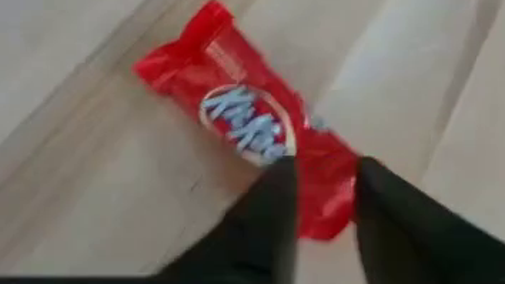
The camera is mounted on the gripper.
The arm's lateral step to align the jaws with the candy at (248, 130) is 2.3 cm left.
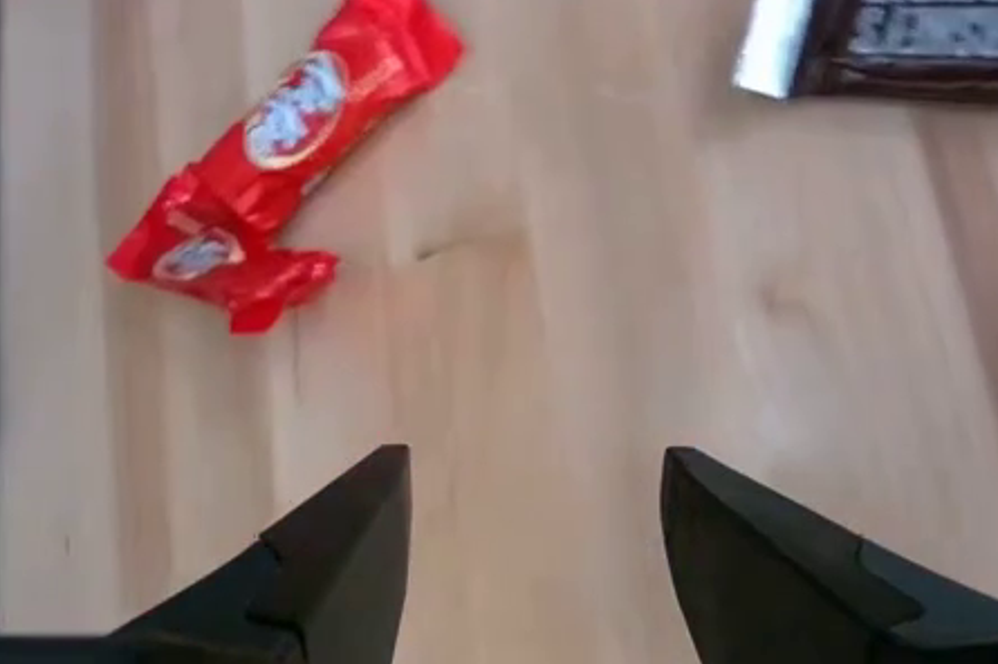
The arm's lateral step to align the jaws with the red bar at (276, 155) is 6.9 cm left.
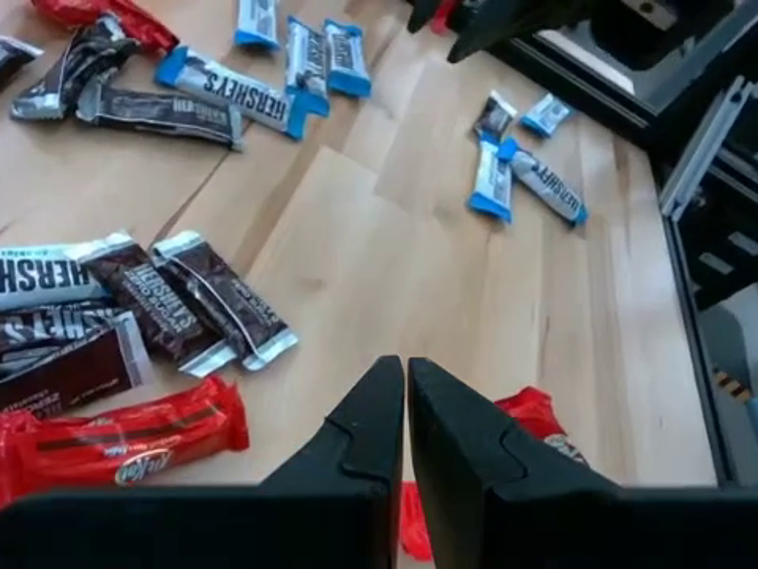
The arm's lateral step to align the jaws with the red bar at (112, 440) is 9.5 cm left.
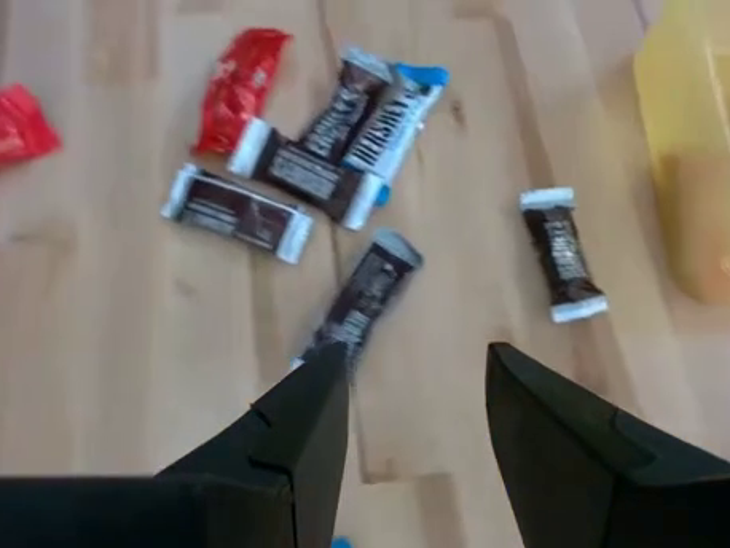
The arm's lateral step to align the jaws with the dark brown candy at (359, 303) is 2.1 cm left.
